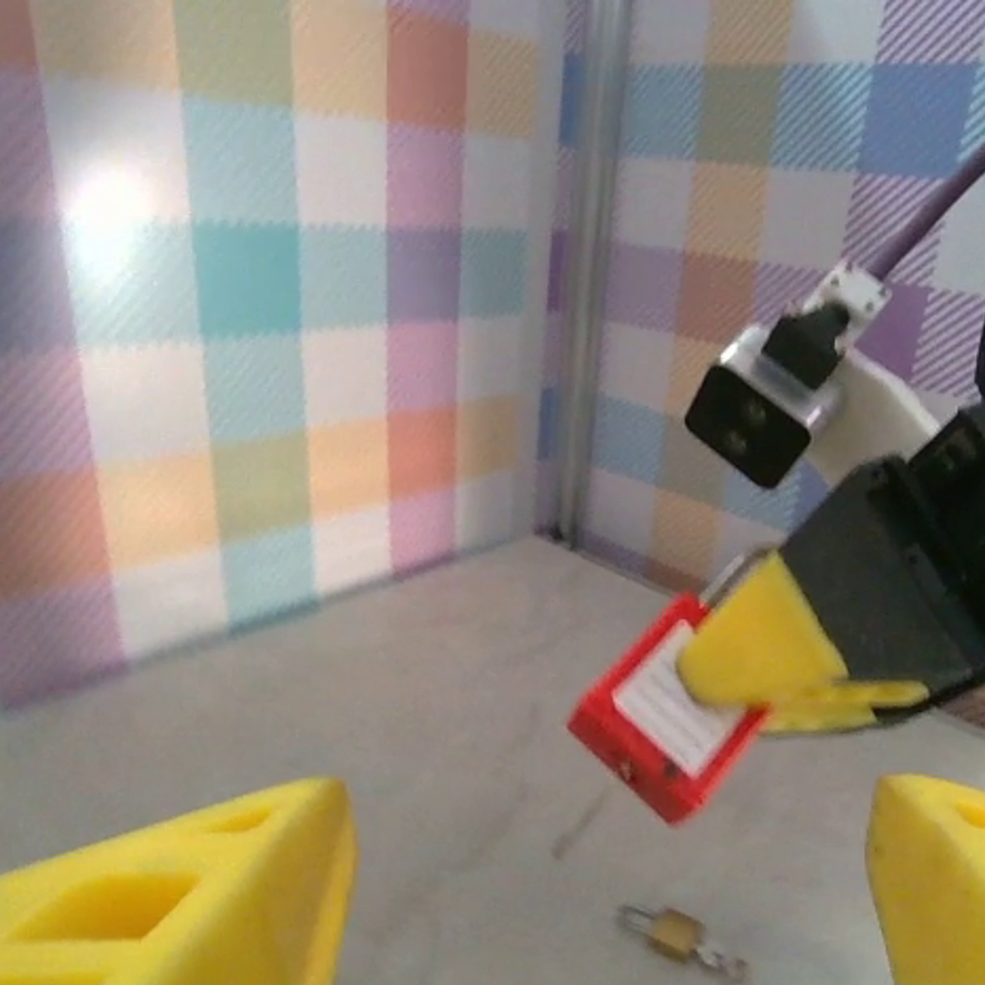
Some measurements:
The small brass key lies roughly 421 mm from the fingertips.
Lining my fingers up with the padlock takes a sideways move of 13 mm right.
